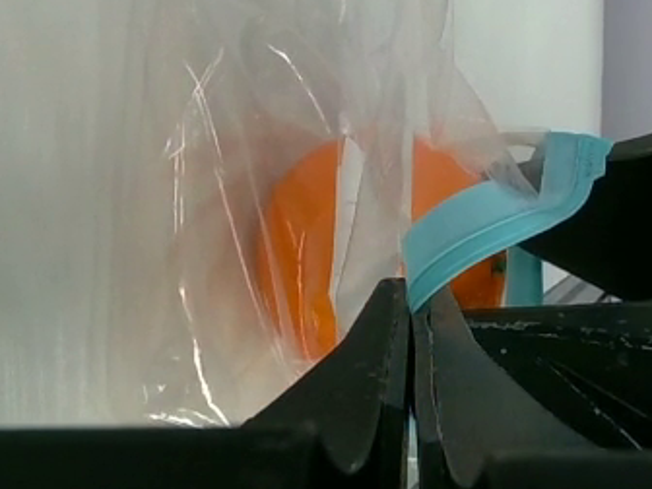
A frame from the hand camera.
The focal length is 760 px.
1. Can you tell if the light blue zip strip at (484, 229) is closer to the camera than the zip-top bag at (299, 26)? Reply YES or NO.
YES
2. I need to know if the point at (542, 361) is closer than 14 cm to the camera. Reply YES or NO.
NO
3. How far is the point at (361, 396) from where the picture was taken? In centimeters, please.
8.9 cm
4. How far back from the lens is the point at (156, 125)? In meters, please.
0.197 m
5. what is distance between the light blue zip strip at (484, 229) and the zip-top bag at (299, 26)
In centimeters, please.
13.3 cm
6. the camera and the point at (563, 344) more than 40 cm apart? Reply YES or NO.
NO
